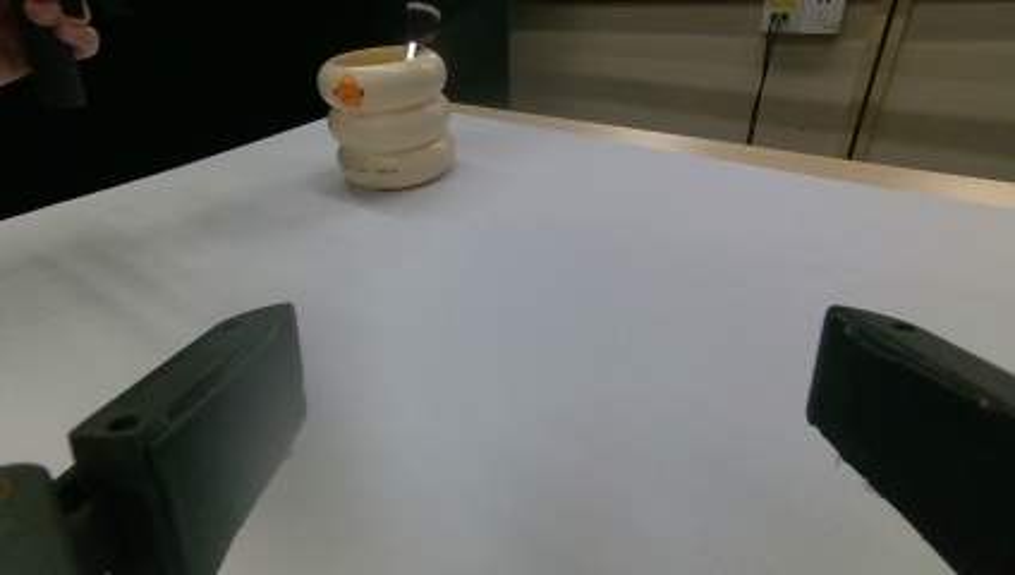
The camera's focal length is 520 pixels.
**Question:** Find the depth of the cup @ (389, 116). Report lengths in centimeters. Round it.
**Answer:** 40 centimeters

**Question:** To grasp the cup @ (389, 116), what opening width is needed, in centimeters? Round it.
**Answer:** 10 centimeters

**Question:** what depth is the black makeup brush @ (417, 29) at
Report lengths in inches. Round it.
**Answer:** 17 inches

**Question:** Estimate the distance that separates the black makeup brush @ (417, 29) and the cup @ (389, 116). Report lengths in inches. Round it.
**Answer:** 3 inches

